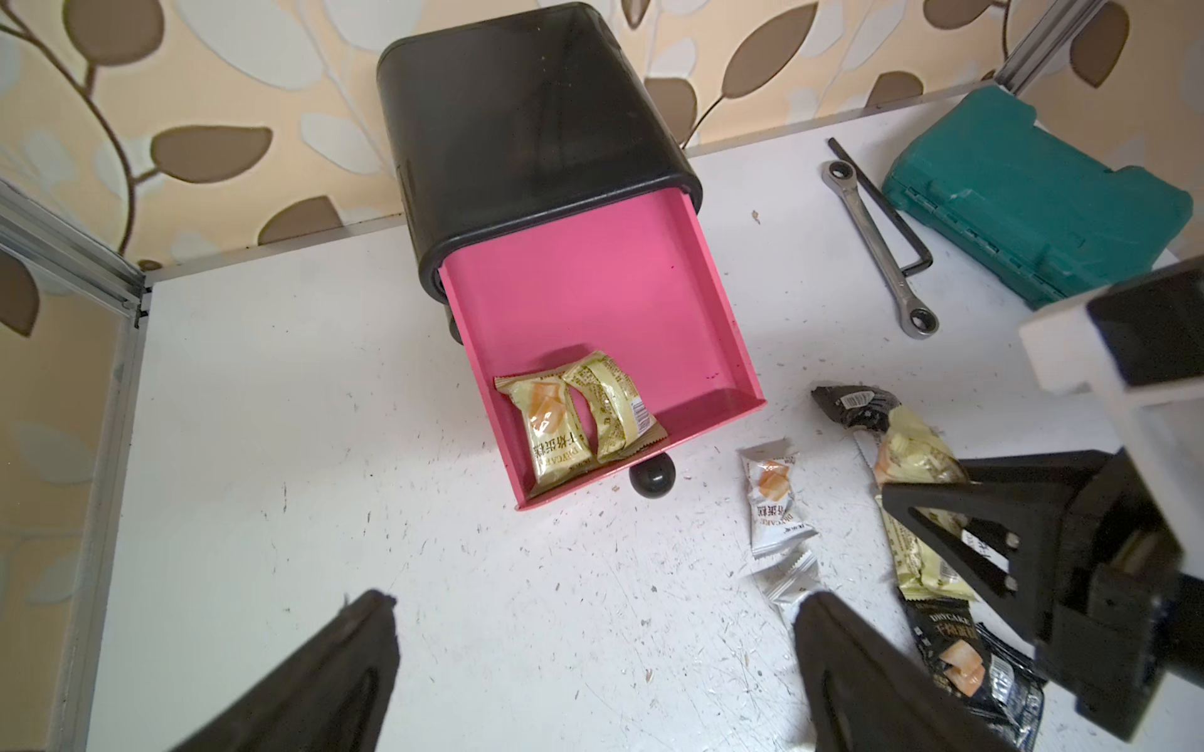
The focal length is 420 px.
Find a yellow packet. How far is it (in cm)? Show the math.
Position in the image: (596, 374)
Edge pixels: (579, 360), (630, 445)
Apparent span = √((630 - 579)² + (445 - 360)²) = 99 px
Physical span ≈ 6.0 cm
Distance from the camera = focal length · physical span / apparent span = 420 · 6.0 / 99 = 25.5 cm
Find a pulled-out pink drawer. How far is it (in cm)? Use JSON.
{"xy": [608, 277], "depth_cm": 30.7}
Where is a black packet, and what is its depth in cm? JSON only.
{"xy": [855, 405], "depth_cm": 36.4}
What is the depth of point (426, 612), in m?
0.33
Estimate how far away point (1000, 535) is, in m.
0.19
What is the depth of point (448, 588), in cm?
33.9
